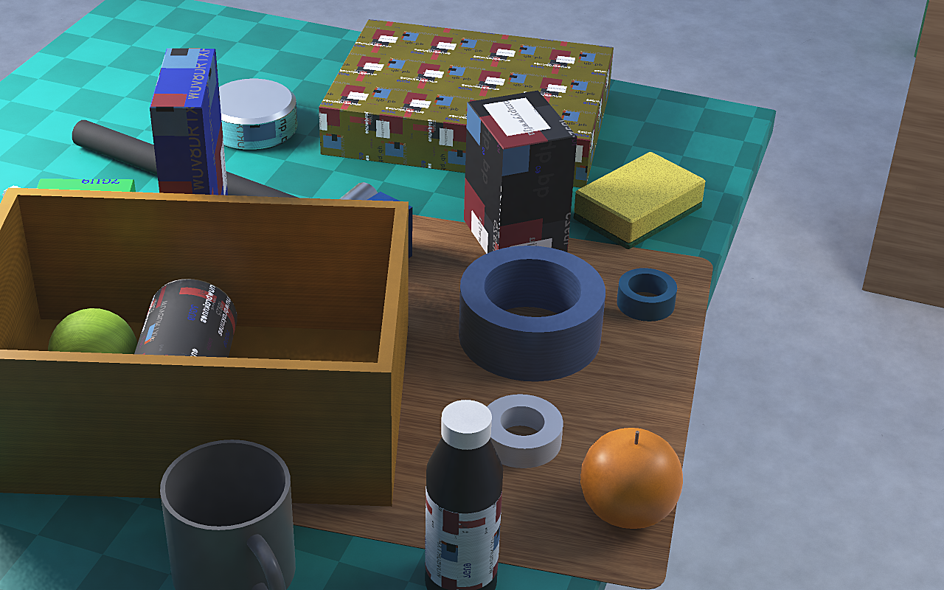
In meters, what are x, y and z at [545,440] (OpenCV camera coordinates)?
(0.052, 0.103, 1.042)

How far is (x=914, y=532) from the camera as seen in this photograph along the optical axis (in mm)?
1981

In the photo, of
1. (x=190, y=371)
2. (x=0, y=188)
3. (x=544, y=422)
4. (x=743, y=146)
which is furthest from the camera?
(x=743, y=146)

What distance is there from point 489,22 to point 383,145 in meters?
1.871

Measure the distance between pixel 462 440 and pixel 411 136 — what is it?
53.8cm

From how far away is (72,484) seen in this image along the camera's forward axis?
39.59 inches

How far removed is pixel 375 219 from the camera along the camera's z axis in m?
1.099

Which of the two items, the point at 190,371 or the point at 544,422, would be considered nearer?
the point at 190,371

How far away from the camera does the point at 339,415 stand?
963mm

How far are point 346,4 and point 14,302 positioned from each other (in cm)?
222.3

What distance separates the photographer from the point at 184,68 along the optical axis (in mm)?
1122

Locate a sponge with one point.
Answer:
(639,200)

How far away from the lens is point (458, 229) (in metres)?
1.285

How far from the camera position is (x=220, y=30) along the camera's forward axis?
1578 mm

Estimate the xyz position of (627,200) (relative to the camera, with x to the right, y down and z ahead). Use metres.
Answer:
(0.135, -0.082, 1.274)

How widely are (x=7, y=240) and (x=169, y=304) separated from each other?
12.6cm

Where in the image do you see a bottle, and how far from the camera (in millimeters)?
[463,502], 885 millimeters

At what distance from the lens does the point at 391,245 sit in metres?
1.054

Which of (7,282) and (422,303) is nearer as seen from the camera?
(7,282)
